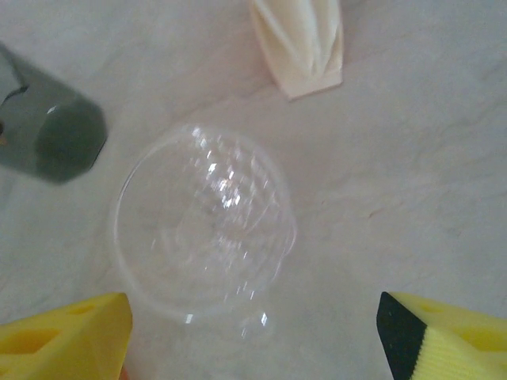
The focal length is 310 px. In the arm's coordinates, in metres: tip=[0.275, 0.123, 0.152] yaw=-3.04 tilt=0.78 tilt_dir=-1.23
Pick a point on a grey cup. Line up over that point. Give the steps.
Grey cup: at (47, 138)
Spot straight below the gripper: (298, 295)
Offset right in the picture ≈ -0.186 m
Offset up in the picture ≈ 0.119 m
Picture right, in the arm's axes = (cos(yaw), sin(yaw)) = (cos(-3.04), sin(-3.04)) = (-0.995, -0.101)
Picture up, in the arm's axes = (-sin(yaw), cos(yaw)) = (0.101, -0.995)
Move = offset right × picture right + offset up × picture up = -0.186 × (-0.995, -0.101) + 0.119 × (0.101, -0.995) = (0.197, -0.100) m
New position = tip + move = (0.275, 0.123) + (0.197, -0.100) = (0.472, 0.023) m
Distance to move = √(0.197² + (-0.100)²) = 0.221 m
Already lined up (within 0.02 m)? 0.221 ≥ 0.02, so no
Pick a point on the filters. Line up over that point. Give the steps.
Filters: at (302, 43)
Spot straight below the gripper: (298, 295)
Offset right in the picture ≈ 0.016 m
Offset up in the picture ≈ 0.178 m
Picture right, in the arm's axes = (cos(yaw), sin(yaw)) = (cos(-3.04), sin(-3.04)) = (-0.995, -0.101)
Picture up, in the arm's axes = (-sin(yaw), cos(yaw)) = (0.101, -0.995)
Move = offset right × picture right + offset up × picture up = 0.016 × (-0.995, -0.101) + 0.178 × (0.101, -0.995) = (0.002, -0.179) m
New position = tip + move = (0.275, 0.123) + (0.002, -0.179) = (0.277, -0.056) m
Distance to move = √(0.002² + (-0.179)²) = 0.179 m
Already lined up (within 0.02 m)? 0.179 ≥ 0.02, so no
